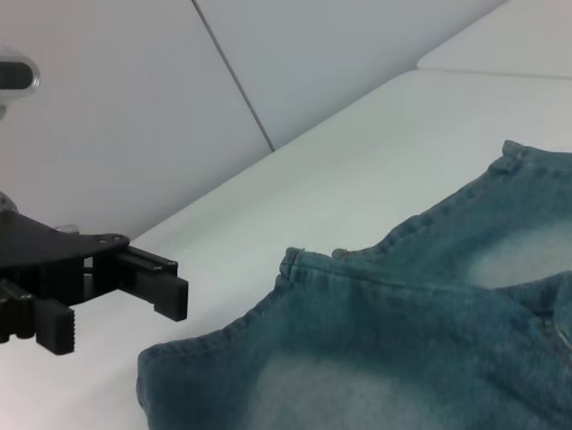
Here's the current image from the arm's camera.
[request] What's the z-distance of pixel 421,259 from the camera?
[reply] approximately 50.2cm
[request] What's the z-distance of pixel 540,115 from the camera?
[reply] approximately 60.7cm
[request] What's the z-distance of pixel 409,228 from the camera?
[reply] approximately 53.6cm
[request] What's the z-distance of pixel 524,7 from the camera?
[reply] approximately 86.9cm
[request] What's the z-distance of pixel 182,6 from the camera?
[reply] approximately 77.3cm
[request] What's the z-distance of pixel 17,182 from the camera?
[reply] approximately 76.1cm
